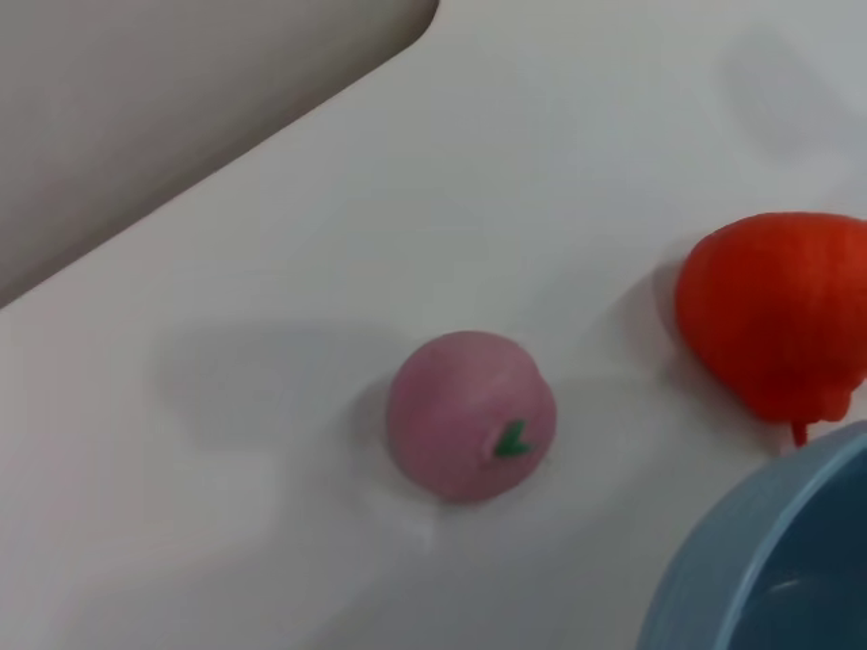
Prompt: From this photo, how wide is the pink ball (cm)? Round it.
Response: It's about 6 centimetres across.

